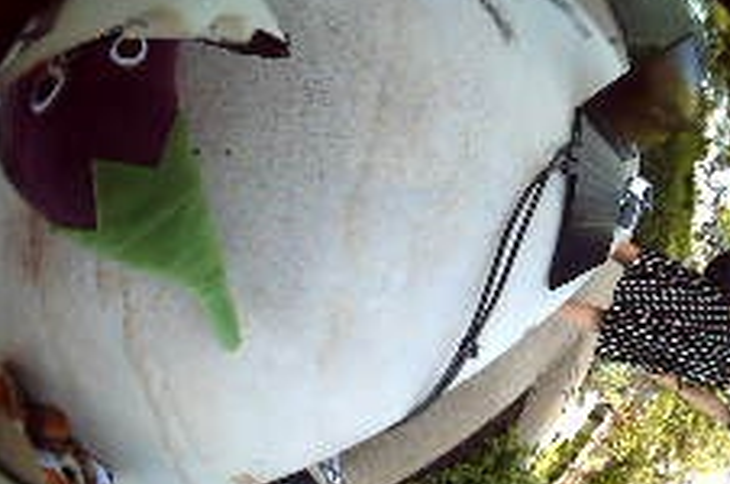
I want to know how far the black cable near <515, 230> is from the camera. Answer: 22.7 cm
